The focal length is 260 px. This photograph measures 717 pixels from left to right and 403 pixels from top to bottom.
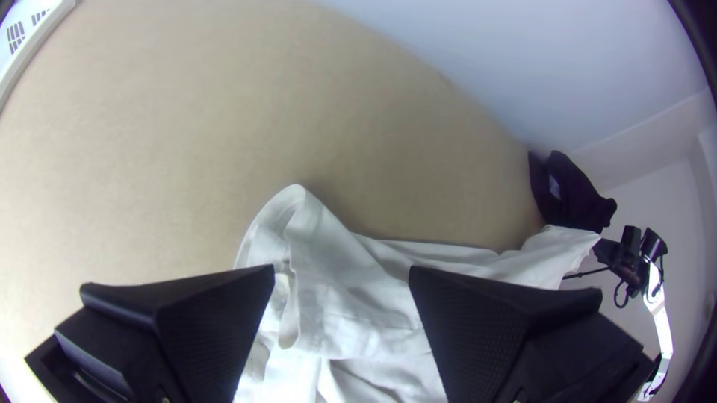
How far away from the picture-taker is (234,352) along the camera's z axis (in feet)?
0.234

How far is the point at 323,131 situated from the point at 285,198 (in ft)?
0.272

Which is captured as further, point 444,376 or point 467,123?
point 467,123

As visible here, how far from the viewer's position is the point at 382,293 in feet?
0.632

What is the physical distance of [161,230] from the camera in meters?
0.138

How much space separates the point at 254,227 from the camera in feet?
0.557

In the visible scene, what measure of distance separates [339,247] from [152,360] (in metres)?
0.159

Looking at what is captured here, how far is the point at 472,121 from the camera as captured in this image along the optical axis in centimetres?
42.4

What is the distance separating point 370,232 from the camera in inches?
8.84

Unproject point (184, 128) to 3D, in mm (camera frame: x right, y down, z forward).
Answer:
(-116, -58, 161)

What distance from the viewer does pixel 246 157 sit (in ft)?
0.599

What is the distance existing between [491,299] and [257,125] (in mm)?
197

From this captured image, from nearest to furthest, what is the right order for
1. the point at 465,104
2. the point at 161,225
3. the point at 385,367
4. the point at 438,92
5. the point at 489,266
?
1. the point at 161,225
2. the point at 385,367
3. the point at 489,266
4. the point at 438,92
5. the point at 465,104

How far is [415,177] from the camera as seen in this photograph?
278 mm

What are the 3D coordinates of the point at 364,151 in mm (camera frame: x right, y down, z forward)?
(23, -54, 248)

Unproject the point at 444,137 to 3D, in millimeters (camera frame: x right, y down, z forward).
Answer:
(151, -99, 342)

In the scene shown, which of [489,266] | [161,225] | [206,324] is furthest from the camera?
[489,266]

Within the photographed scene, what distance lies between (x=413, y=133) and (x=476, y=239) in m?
0.169

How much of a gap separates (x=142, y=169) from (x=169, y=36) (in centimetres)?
14.3

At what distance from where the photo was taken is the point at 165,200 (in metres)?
0.143

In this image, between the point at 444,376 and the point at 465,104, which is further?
the point at 465,104

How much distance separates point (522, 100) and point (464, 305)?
0.799m

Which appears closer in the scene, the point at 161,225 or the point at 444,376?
the point at 444,376
